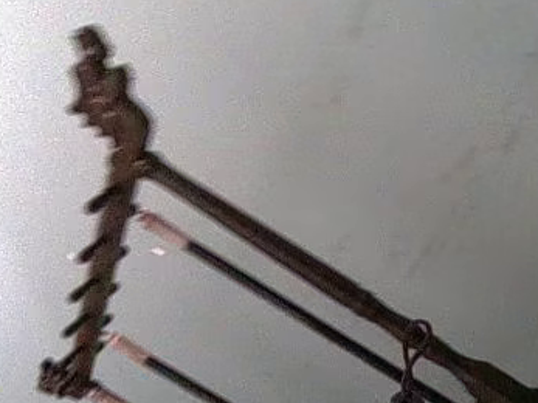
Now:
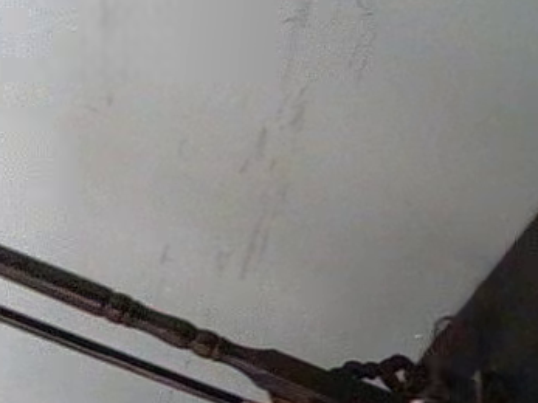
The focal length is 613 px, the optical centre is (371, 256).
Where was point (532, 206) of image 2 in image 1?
out of view
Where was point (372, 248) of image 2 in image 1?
out of view
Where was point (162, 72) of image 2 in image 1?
[393, 83]
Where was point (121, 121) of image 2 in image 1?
[341, 120]
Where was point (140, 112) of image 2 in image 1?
[361, 115]
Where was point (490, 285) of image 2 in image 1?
out of view
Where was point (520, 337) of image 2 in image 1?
out of view
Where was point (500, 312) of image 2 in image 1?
out of view
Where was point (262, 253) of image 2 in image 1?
[436, 258]
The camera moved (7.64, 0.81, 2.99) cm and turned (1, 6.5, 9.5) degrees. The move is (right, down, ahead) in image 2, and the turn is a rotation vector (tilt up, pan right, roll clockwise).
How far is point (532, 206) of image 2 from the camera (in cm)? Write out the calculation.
Same point in image 1: out of view, so can't triangulate
Depth ≈ 40.0 cm
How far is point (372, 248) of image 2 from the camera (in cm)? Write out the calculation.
Same point in image 1: out of view, so can't triangulate
Depth ≈ 43.7 cm
